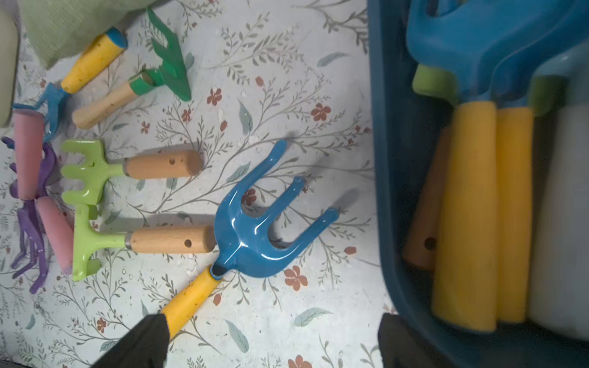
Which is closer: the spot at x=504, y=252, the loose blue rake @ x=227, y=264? Looks like the spot at x=504, y=252.
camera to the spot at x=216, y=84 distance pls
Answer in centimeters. Somewhere near 23.5 cm.
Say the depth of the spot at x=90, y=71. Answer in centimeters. Somewhere near 28.5 cm.
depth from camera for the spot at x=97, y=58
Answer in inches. Approximately 10.8 in.
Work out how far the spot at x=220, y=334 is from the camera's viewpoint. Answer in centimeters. Approximately 21.8 cm.
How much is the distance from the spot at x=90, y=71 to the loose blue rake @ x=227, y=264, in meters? They're about 0.282 m apart.
